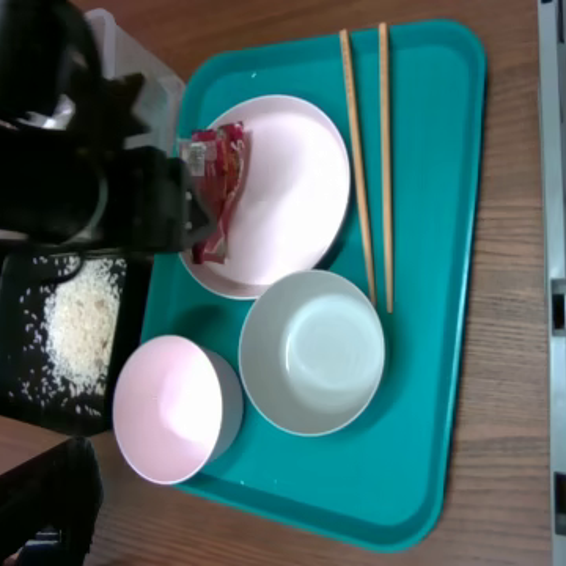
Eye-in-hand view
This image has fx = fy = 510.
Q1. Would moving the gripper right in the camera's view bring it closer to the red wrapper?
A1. no

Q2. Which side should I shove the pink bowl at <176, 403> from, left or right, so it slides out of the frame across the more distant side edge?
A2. left

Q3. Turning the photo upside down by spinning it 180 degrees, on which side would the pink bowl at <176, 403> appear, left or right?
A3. right

